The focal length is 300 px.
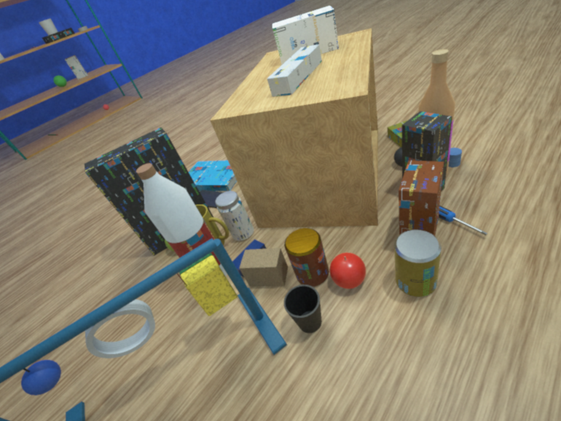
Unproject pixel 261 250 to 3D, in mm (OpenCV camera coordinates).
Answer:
(-42, 87, 656)

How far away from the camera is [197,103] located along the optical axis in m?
1.811

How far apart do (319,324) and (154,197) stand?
1.267 ft

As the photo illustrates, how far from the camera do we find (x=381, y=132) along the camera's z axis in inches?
40.09

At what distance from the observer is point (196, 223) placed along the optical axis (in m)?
0.617

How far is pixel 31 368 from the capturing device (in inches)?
15.90

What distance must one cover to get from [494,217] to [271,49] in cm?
223.5

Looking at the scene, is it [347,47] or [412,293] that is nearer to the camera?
[412,293]

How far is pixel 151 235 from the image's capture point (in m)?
0.816

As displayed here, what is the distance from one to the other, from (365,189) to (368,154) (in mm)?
88

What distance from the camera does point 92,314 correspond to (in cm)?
40.7

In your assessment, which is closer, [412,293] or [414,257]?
[414,257]

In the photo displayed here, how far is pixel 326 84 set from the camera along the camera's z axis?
597 millimetres

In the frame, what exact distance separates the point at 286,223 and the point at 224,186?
1.010 ft

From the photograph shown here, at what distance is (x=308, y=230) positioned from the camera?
0.603 m

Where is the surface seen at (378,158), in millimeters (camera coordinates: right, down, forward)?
(299, -159, 911)

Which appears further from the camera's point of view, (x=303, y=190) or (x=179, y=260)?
(x=303, y=190)
